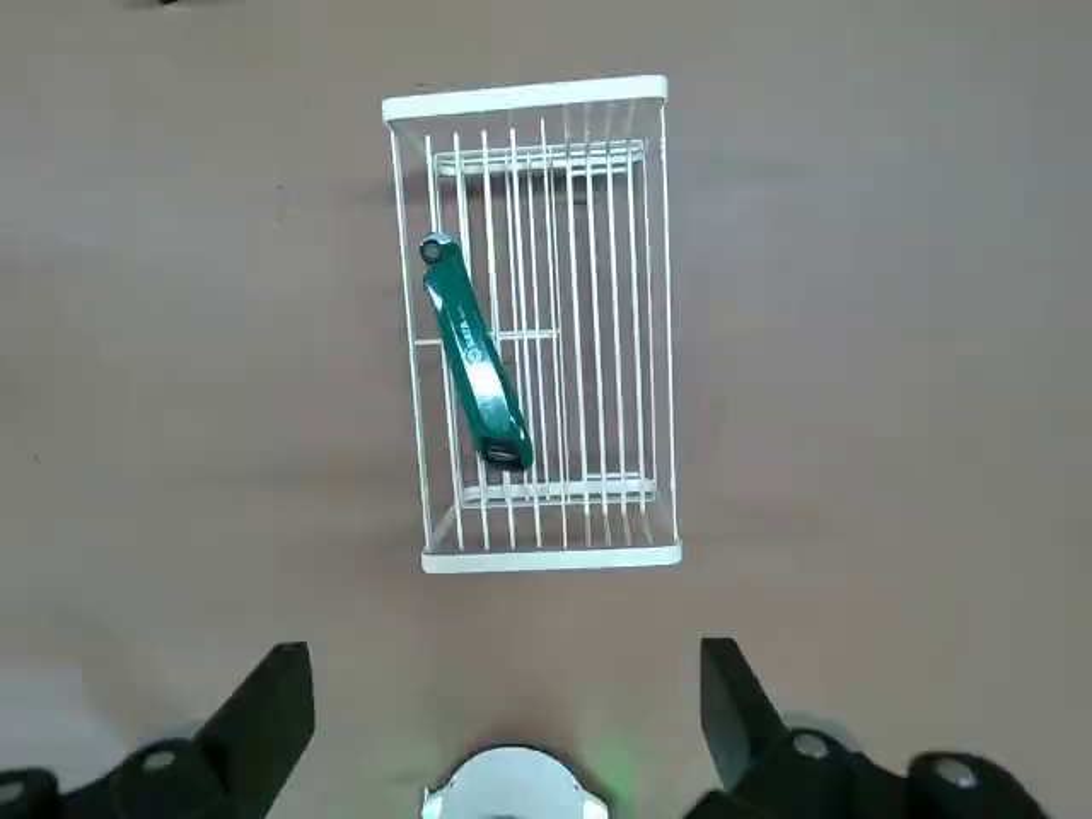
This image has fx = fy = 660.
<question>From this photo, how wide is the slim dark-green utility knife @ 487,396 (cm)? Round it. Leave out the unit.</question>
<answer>3</answer>
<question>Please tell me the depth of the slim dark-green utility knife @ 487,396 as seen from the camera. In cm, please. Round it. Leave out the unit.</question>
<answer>43</answer>
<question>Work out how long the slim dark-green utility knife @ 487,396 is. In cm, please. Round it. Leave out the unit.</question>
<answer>17</answer>
